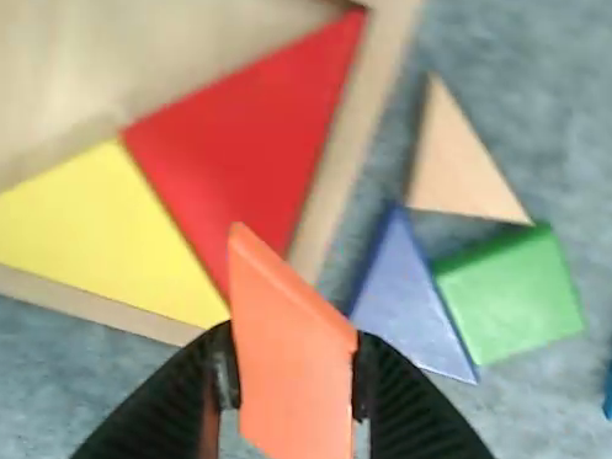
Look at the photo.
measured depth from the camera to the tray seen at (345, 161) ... 144 millimetres.
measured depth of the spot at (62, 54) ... 144 millimetres.
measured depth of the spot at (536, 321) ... 160 millimetres.
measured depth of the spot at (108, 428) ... 90 millimetres.
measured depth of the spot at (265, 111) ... 138 millimetres.
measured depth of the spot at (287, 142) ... 142 millimetres.
